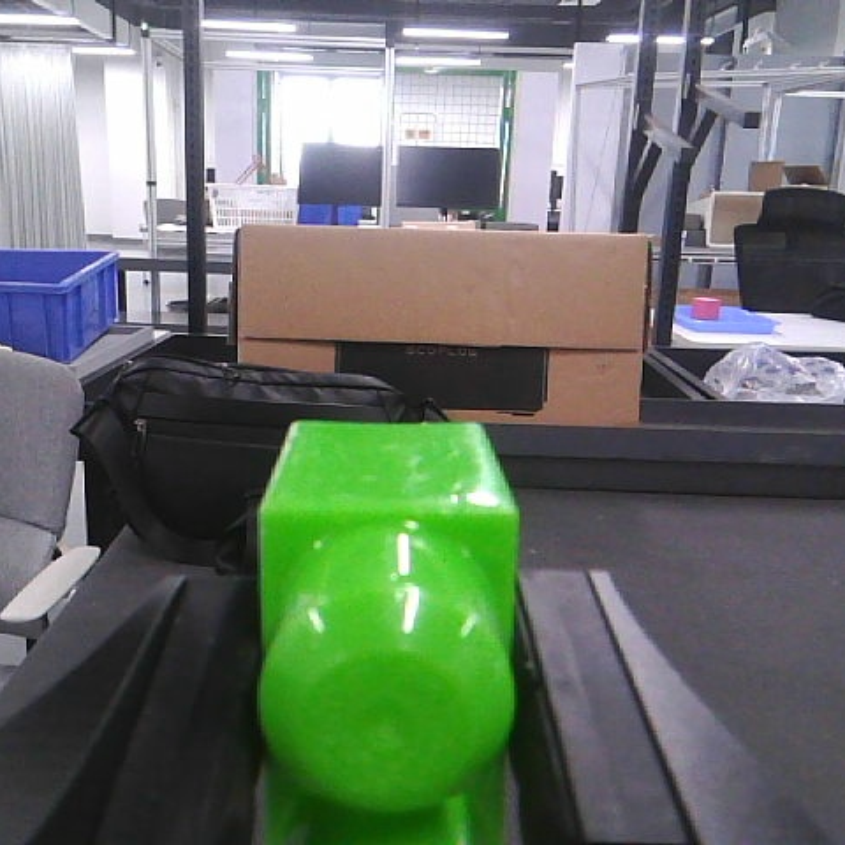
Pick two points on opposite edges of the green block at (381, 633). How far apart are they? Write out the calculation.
Physical span: about 2.5 cm
Opposite edges: (261, 632), (513, 635)
Span in pixels = sqrt((513 - 261)^2 + (635 - 632)^2) = 252 px
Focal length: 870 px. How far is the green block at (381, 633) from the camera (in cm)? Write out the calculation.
Distance = focal length * physical span / span in pixels = 870 * 2.5 / 252 = 8.6 cm
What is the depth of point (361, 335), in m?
0.965
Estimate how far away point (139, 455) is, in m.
0.810
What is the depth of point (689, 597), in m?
0.733
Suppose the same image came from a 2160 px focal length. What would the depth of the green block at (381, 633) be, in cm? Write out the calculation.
Distance = focal length * physical span / span in pixels = 2160 * 2.5 / 252 = 21.4 cm
